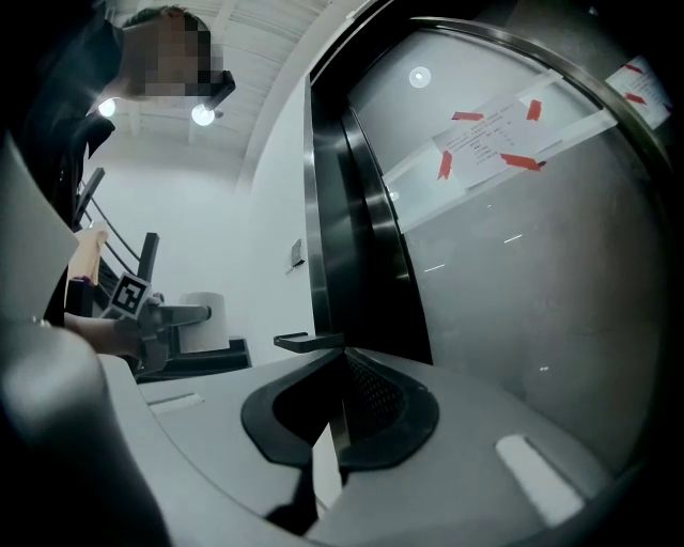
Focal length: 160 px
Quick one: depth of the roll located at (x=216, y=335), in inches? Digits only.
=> 8.7
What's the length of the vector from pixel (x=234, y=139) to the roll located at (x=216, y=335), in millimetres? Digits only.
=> 5696
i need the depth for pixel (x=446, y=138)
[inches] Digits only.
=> 13.6
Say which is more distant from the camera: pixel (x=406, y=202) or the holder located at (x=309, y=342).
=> pixel (x=406, y=202)
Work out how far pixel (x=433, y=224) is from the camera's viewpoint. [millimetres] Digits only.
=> 394
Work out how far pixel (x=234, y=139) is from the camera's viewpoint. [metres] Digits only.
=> 3.322
